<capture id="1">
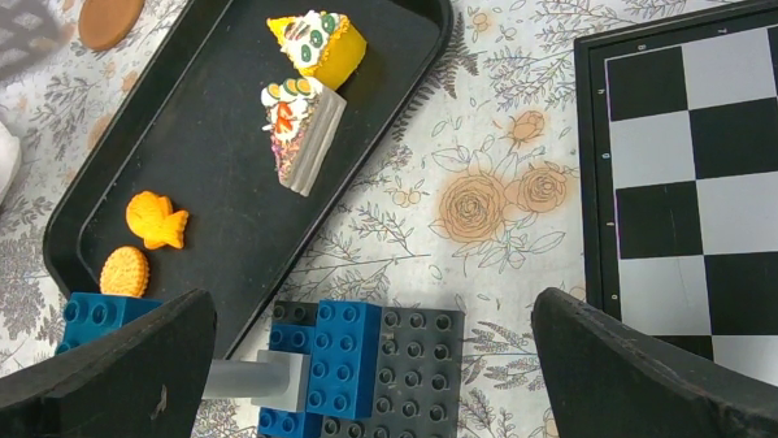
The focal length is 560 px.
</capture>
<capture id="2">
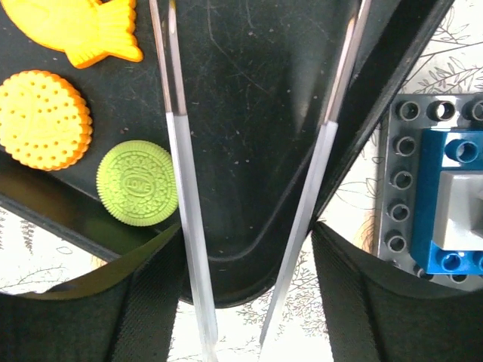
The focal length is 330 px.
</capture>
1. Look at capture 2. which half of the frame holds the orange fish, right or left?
left
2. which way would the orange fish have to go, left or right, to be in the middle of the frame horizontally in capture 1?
right
